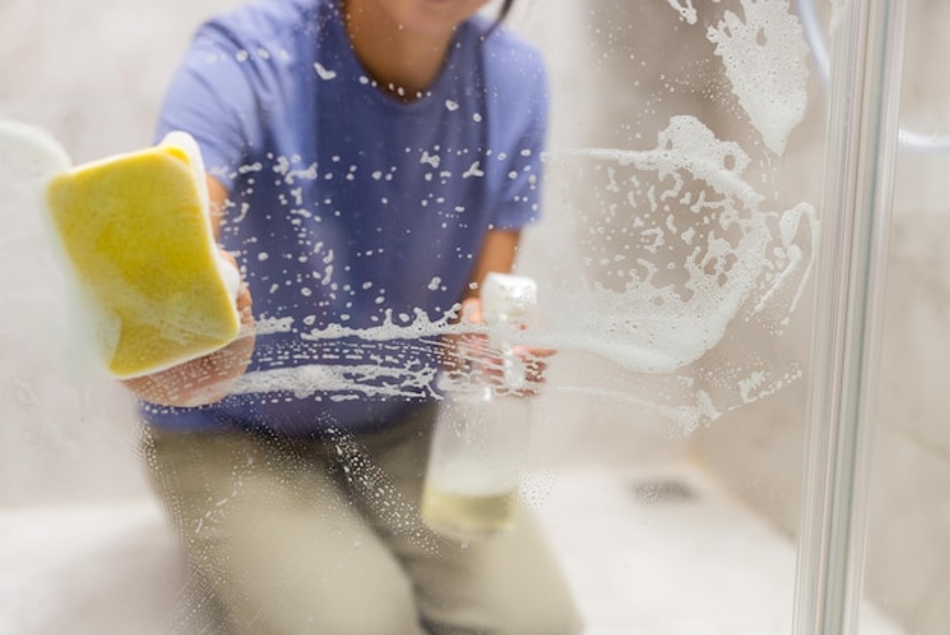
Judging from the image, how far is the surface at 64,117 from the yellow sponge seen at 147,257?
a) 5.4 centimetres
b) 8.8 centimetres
b) 8.8 centimetres
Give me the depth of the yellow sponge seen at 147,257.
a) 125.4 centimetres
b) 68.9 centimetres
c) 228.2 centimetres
b) 68.9 centimetres
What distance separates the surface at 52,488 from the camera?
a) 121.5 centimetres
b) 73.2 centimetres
b) 73.2 centimetres
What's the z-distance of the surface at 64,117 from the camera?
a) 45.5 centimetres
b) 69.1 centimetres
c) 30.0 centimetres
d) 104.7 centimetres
b) 69.1 centimetres
